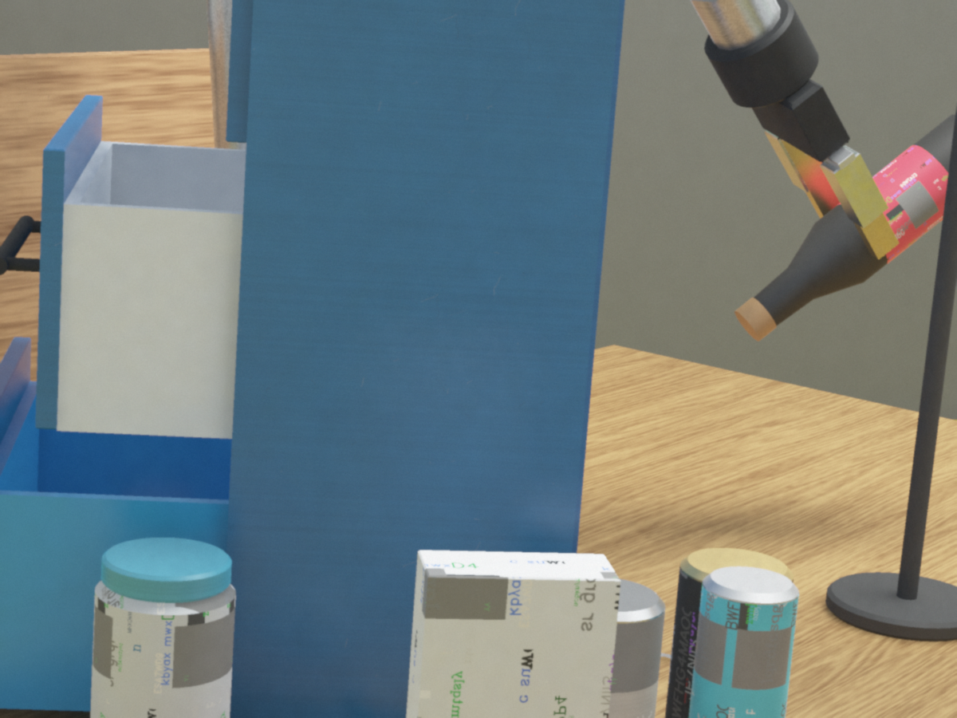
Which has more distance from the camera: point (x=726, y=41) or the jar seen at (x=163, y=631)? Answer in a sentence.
It's point (x=726, y=41).
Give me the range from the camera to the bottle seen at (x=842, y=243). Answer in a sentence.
It's about 164 cm away.
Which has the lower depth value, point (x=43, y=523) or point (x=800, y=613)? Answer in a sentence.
It looks like point (x=43, y=523) is nearer.
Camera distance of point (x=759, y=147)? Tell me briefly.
Somewhere near 468 cm.
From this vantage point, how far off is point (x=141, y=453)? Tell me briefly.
Approximately 149 cm.
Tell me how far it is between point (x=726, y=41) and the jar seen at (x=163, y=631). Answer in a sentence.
They're about 64 cm apart.
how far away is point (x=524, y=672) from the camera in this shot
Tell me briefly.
102 cm or so.
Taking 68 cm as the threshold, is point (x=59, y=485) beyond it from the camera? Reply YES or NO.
YES.
